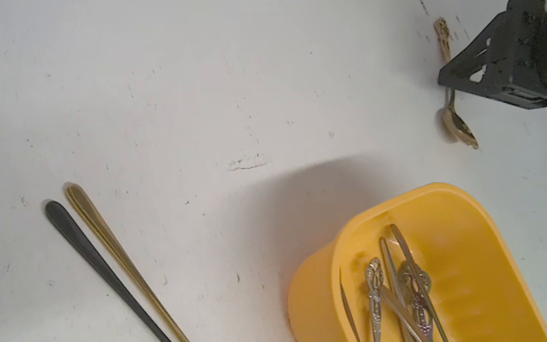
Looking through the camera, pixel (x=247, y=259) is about 31.0 cm away.
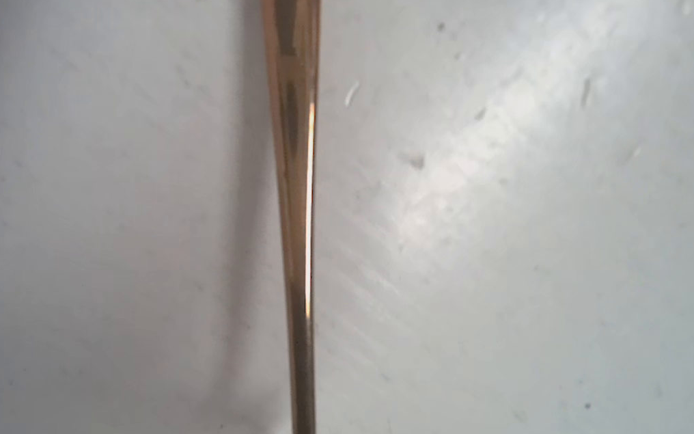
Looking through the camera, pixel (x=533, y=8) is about 8.4 cm away.
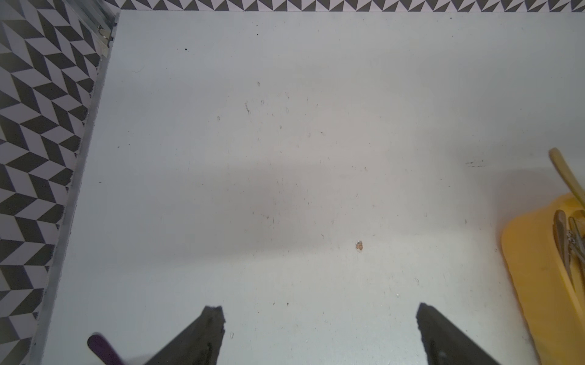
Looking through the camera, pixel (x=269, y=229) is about 25.1 cm away.
